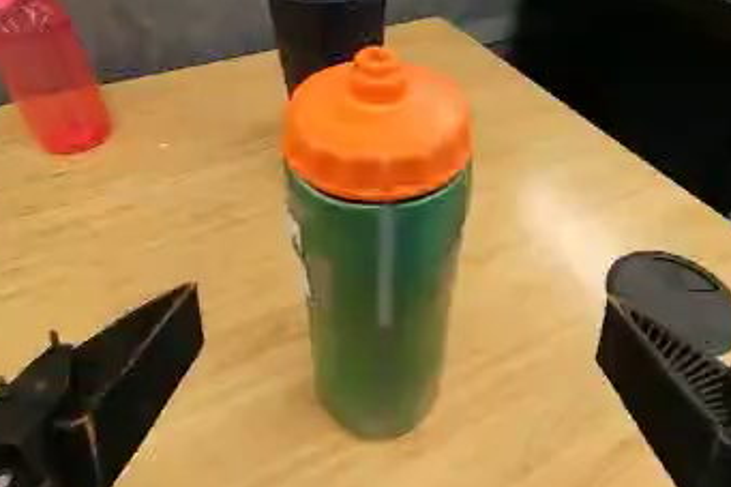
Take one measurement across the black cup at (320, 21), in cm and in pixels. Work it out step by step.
Real size ≈ 8.1 cm
Endpoints: (272, 30), (384, 10)
Apparent size = √((384 − 272)² + (30 − 10)²) = 114 px
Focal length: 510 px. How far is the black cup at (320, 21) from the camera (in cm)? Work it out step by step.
Depth = focal length × real size ÷ apparent size = 510 × 8.1 ÷ 114 = 36.2 cm
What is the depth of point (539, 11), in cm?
80.7
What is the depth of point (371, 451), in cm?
28.7
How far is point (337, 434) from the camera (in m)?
0.294
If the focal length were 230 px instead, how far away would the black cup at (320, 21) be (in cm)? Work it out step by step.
Depth = focal length × real size ÷ apparent size = 230 × 8.1 ÷ 114 = 16.3 cm
